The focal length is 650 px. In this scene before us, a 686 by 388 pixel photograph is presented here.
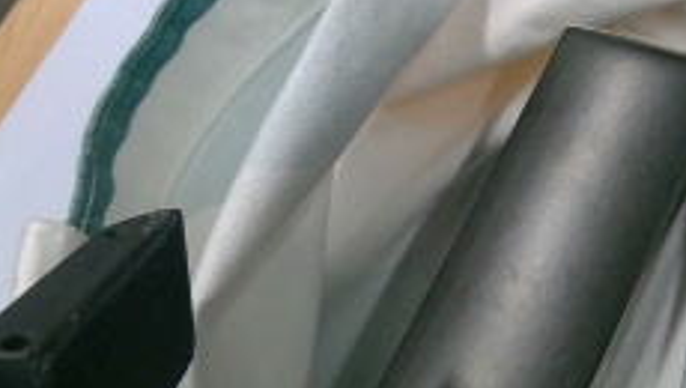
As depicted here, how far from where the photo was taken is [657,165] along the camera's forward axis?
0.17 meters

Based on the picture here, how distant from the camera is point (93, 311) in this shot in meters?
0.07

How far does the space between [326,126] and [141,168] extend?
45 millimetres

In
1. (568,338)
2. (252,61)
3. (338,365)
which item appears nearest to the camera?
(568,338)

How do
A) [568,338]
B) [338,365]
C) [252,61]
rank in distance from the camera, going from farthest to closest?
[338,365] → [252,61] → [568,338]

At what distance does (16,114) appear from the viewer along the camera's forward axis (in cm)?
37.2

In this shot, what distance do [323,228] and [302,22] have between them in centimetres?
7.4

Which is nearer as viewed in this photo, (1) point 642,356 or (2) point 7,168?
(1) point 642,356

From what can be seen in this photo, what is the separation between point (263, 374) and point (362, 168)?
0.304ft

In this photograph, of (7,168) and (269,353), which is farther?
(7,168)

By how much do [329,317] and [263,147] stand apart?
102mm

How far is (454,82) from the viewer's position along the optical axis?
9.38 inches

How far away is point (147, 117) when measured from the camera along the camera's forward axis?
0.16 meters

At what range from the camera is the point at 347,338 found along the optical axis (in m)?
0.24

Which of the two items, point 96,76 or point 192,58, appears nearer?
point 192,58

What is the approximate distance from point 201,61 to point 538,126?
94 millimetres

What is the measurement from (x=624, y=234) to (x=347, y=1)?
0.307 feet

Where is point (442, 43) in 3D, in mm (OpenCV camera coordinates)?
(33, -49, 211)

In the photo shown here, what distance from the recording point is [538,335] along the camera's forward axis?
160 mm

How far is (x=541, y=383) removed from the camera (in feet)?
0.51

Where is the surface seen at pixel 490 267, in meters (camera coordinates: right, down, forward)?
(0.040, 0.020, 0.171)

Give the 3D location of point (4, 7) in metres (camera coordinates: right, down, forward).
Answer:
(-0.766, -0.424, 1.533)

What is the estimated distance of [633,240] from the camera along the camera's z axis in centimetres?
16.0
